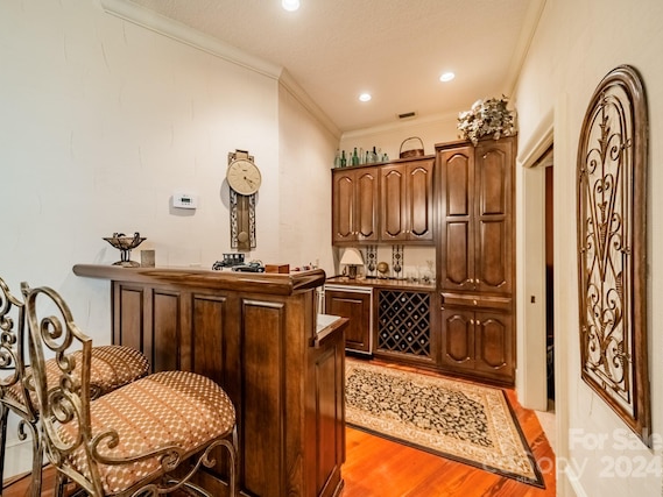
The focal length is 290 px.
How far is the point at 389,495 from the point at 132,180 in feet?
8.23

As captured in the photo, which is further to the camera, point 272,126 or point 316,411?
point 272,126

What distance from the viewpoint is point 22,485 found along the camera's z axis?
4.77 feet

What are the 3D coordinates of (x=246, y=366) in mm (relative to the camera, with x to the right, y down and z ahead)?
(-381, 521, 1265)

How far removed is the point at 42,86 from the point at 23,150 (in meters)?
0.40

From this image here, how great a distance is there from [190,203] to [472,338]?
2.92 m

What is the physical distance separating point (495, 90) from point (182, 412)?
3.90 metres

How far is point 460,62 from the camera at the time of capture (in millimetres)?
2728

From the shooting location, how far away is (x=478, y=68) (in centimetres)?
283

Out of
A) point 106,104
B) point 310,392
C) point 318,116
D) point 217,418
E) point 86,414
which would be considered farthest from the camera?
point 318,116

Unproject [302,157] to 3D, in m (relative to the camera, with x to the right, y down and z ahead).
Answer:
(-0.35, -1.04, 3.33)

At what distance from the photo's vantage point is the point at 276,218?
111 inches

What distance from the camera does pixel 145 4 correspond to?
1968 mm

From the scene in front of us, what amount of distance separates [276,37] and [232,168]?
1.12 meters

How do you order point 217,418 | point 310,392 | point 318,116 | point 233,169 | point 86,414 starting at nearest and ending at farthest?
point 86,414 < point 217,418 < point 310,392 < point 233,169 < point 318,116

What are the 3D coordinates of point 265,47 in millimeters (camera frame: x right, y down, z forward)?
(-581, -1733, 2469)

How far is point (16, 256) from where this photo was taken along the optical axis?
1540 millimetres

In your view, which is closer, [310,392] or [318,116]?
[310,392]

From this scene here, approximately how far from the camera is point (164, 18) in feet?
6.85

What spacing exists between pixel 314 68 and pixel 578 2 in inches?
78.5

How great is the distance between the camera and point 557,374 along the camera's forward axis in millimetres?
1622

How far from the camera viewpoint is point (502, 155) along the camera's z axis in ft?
9.44

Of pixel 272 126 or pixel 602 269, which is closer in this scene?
pixel 602 269
